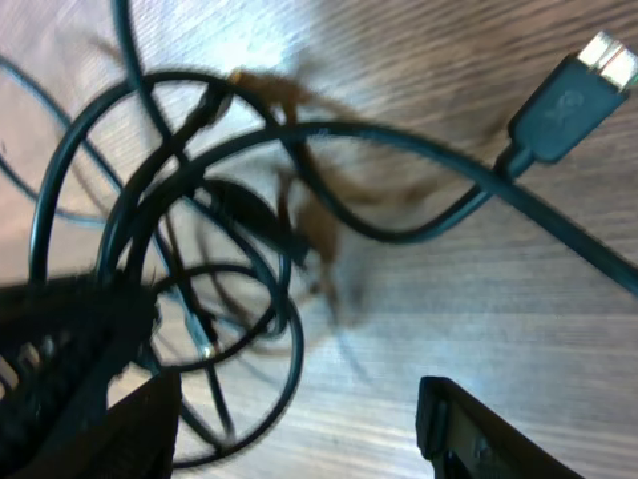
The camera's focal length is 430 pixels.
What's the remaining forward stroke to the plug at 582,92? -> 0.022 m
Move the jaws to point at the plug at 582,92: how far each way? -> 0.058 m right, 0.062 m up
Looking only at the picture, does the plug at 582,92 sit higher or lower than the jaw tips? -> higher
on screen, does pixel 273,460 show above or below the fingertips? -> below
